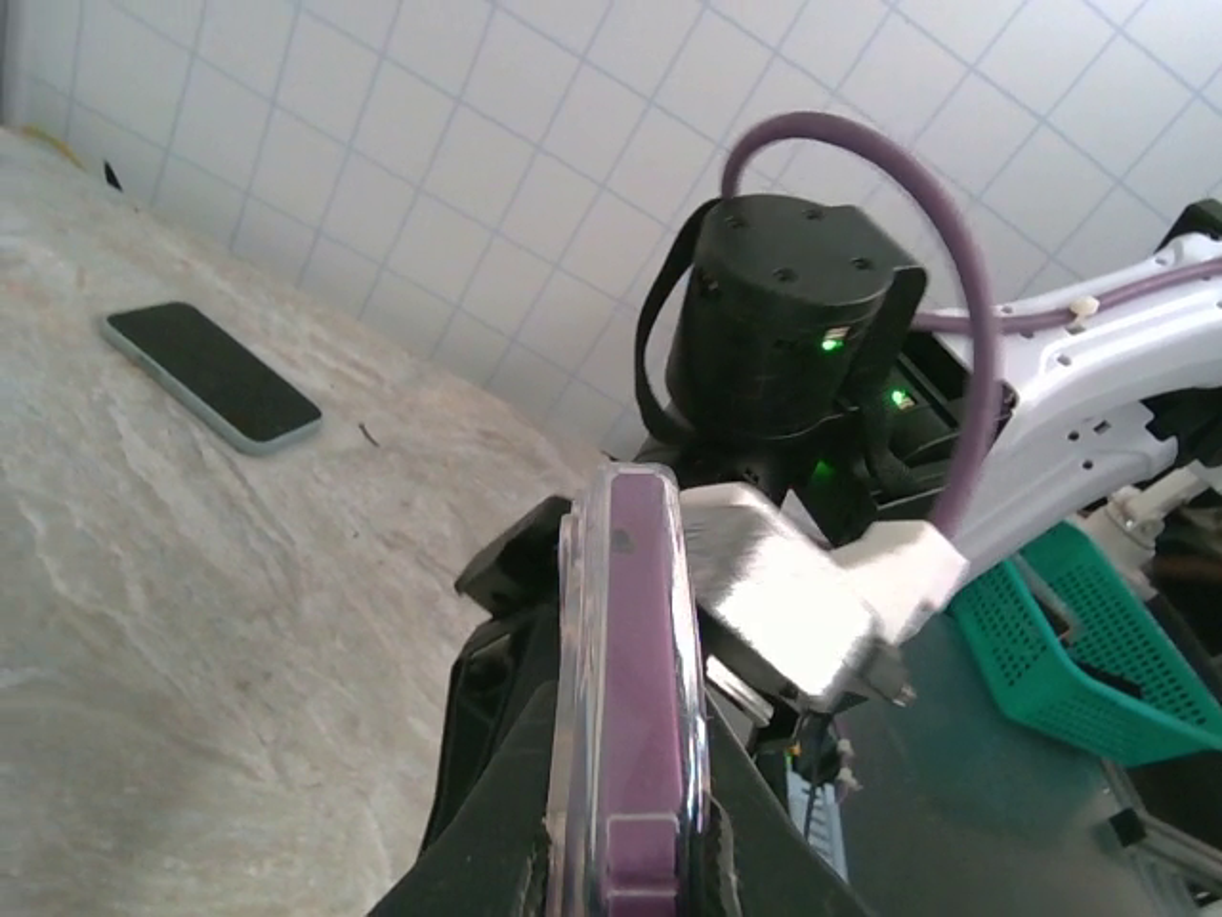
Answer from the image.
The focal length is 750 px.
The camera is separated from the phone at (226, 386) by 51.9 cm.
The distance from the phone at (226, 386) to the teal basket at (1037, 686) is 76.6 cm.
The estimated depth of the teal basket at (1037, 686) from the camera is 72.5 cm.
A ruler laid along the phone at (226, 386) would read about 15.3 cm.
